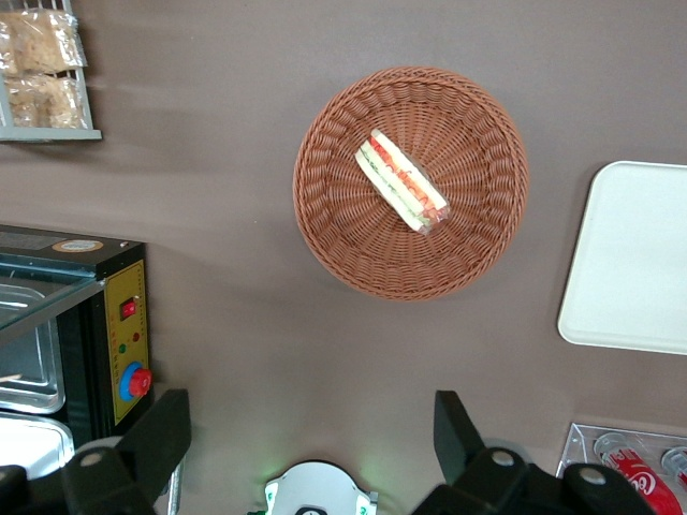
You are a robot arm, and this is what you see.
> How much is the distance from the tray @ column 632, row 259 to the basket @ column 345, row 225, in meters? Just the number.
0.404
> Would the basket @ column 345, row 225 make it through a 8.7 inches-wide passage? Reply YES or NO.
NO
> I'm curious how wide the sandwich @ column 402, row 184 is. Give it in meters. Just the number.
0.051
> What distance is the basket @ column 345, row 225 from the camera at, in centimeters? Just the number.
58.7
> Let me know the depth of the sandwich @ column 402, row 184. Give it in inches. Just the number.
18.9
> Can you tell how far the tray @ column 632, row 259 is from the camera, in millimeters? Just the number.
576
